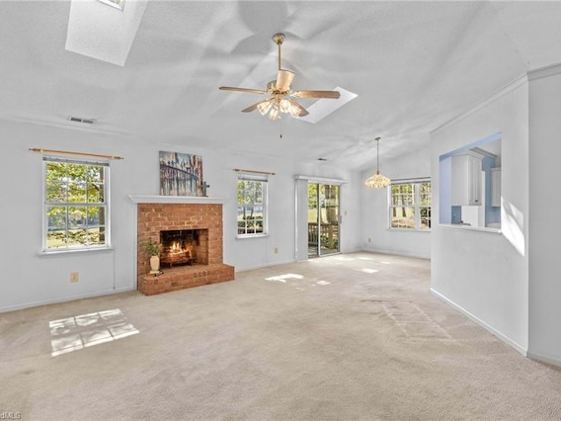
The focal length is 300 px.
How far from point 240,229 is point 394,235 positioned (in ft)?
15.1

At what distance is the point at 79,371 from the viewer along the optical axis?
2.56 m

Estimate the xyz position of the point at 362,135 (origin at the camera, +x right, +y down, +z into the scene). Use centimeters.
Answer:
(167, -150, 606)

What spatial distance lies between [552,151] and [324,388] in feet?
8.95

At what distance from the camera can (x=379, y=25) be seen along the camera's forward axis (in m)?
2.77

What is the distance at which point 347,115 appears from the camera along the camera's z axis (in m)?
4.94

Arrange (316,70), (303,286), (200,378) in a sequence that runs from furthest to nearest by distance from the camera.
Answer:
(303,286) > (316,70) > (200,378)

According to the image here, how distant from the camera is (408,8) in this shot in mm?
2532

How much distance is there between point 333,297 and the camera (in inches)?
177

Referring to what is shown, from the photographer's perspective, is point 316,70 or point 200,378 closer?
point 200,378

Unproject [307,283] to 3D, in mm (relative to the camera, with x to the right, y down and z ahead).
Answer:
(491, 1293, 5409)

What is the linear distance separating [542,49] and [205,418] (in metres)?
3.74

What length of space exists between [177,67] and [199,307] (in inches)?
115

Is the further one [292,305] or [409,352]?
[292,305]

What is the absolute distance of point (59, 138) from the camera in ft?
14.6

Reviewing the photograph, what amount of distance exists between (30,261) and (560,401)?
5770 millimetres

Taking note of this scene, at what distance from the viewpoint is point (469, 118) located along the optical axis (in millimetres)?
3698

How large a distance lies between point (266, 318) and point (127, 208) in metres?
2.96

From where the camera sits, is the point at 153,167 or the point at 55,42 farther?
the point at 153,167

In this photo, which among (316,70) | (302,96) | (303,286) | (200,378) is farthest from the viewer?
(303,286)

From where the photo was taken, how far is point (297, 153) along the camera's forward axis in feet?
22.4

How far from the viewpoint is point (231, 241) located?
6307mm

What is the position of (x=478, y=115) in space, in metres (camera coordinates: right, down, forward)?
(2.35, -1.13, 3.51)
